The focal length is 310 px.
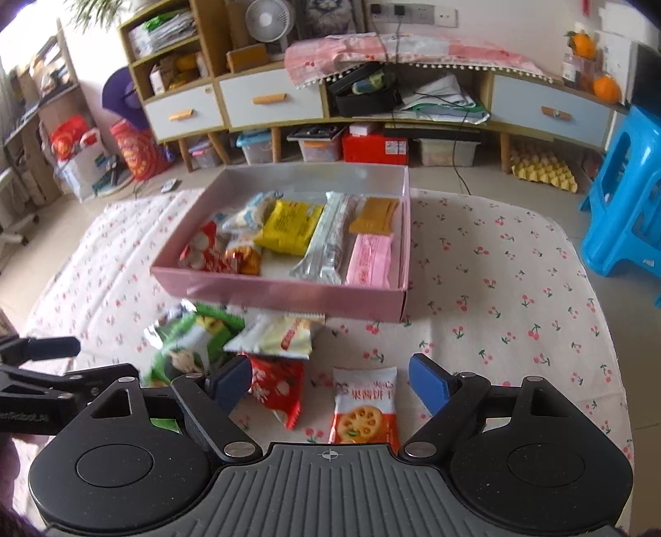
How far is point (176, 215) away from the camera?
41.4 centimetres

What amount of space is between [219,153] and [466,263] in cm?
115.8

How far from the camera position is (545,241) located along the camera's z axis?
0.304 meters

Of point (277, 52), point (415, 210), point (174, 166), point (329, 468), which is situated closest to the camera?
point (329, 468)

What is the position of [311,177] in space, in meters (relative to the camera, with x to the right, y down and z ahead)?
(-0.026, -0.140, 0.383)

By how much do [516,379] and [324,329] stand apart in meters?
0.171

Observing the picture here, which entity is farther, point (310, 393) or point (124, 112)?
point (124, 112)

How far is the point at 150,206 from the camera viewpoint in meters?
0.449

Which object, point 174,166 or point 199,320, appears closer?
point 199,320

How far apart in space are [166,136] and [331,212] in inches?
45.62

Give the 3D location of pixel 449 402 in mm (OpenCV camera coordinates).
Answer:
(31, 32, 74)

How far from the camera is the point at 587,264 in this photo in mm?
648

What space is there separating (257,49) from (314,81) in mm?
247

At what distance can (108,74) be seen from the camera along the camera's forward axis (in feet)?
3.331

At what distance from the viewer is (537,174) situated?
88.8 centimetres

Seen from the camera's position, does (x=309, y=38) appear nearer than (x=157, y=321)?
No

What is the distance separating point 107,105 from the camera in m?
0.907

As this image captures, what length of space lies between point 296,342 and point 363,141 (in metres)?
0.923

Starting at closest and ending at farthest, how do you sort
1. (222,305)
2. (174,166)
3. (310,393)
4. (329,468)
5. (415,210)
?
(329,468) → (310,393) → (222,305) → (415,210) → (174,166)

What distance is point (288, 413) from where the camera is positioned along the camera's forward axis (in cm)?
21.3

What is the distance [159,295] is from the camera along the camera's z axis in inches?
12.27

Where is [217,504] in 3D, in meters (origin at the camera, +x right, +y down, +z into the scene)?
(-0.019, 0.037, 0.040)

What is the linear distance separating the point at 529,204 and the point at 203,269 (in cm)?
97.8
